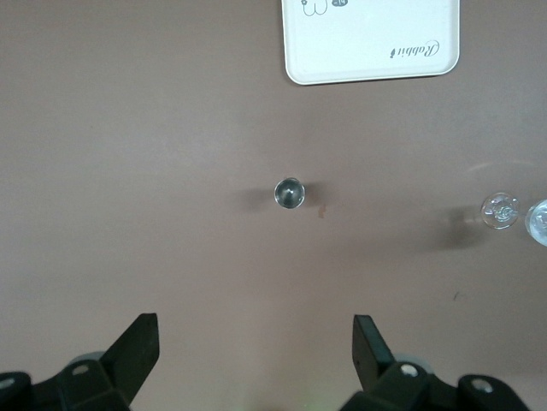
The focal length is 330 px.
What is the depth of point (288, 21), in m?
0.593
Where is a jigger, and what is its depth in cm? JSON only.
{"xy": [291, 193], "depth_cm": 53.2}
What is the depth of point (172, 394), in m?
0.700
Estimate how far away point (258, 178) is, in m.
0.634
